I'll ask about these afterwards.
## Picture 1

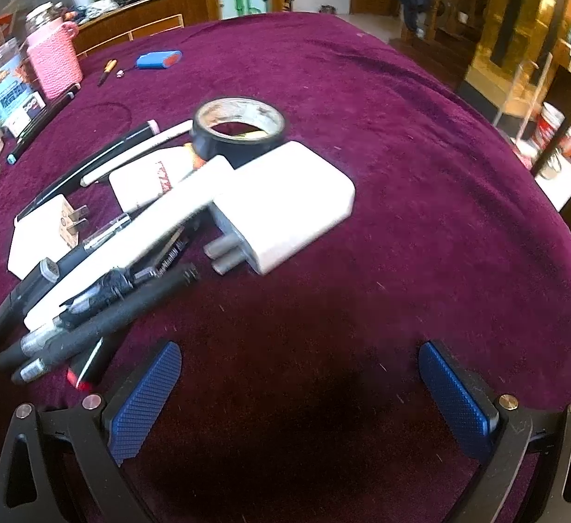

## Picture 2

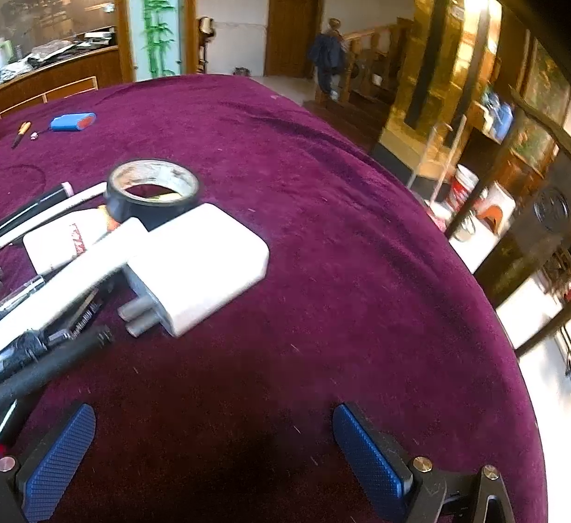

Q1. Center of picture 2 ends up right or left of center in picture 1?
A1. right

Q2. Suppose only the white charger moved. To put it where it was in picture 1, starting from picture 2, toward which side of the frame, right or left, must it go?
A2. right

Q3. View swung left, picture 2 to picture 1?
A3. yes

